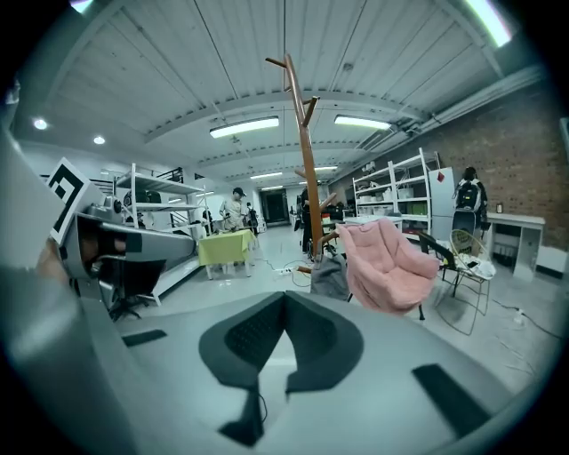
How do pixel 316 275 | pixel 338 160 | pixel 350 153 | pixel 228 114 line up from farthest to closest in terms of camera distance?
1. pixel 338 160
2. pixel 350 153
3. pixel 228 114
4. pixel 316 275

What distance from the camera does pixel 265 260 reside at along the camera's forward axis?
2745 mm

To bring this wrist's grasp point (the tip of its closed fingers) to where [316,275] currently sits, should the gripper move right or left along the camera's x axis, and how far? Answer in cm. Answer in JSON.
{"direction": "right", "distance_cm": 9.8}

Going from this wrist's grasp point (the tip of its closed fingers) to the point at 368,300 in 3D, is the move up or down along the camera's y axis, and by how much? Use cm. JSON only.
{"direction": "down", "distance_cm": 47.7}

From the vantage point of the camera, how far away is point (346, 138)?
9.857 ft

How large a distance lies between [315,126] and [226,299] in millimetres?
3462

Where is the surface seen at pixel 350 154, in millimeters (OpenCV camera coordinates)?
(2149, -2285, 3919)

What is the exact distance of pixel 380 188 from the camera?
320.9cm

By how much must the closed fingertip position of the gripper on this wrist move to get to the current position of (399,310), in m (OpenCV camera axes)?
(0.643, 0.434, 0.433)

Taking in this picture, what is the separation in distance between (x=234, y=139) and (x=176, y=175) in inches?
202.24

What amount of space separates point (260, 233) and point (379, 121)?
5.167m

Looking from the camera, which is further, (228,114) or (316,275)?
(228,114)

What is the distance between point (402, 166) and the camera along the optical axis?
232.8 centimetres

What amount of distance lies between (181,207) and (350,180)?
16.769 feet

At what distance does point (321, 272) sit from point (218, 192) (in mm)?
5458

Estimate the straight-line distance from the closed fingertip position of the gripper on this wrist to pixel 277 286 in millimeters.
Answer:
1817

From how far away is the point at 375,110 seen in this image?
5.856ft

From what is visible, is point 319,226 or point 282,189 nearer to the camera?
point 319,226

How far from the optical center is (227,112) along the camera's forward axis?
157.6 cm

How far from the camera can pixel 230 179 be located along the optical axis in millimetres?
4729

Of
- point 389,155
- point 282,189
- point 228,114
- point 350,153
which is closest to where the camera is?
point 228,114

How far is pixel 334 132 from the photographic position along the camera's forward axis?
2.750 metres

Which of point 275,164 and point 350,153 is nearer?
point 350,153

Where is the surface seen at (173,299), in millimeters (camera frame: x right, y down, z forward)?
(-1595, 1083, 1452)

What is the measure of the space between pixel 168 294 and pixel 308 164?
100.25 inches

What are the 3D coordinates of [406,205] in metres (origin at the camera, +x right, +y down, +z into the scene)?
(2.819, -0.413, 2.508)

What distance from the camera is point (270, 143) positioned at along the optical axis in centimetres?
307.1
